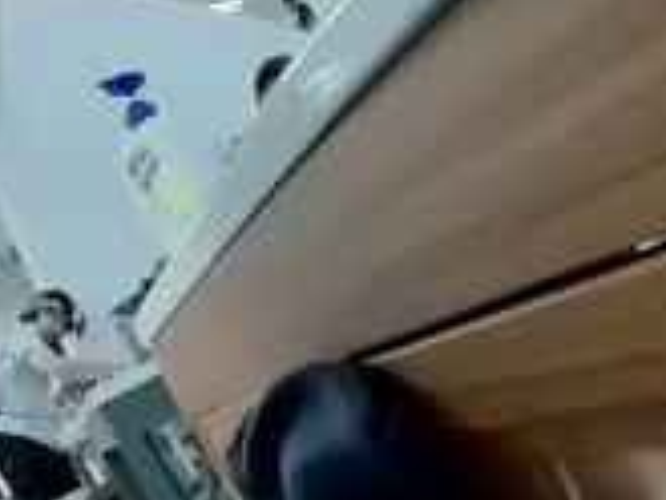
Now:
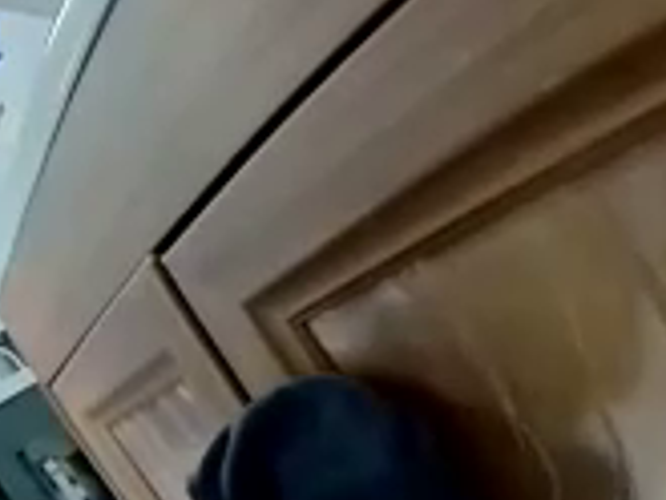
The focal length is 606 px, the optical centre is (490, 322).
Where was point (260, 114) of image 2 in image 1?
[425, 319]
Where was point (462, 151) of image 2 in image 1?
[602, 410]
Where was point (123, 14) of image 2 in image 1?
[296, 191]
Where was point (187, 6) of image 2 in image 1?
[360, 212]
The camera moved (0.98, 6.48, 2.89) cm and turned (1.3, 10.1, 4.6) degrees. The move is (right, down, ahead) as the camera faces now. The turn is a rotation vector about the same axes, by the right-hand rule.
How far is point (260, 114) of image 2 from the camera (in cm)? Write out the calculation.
In image 1: (425, 319)
Lens distortion: too large to triangulate
Estimated depth ≈ 16.0 cm
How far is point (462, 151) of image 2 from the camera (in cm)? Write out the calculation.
In image 1: (602, 410)
Lens distortion: small
Corrected for the turn = (602, 410) rotated by (-1.3, -10.1, -4.6) degrees = (501, 418)
Disparity in y = 418 - 151 = 267 px
Pixels from centre = 418 - 322 = 96 px
Depth = (focal length × move down - pixels from centre × move ahead) / disparity = (606 × 6.48 - 96 × 2.89) / 267 = (3926.88 - 277.44) / 267 = 3649.44 / 267 = 13.7 cm
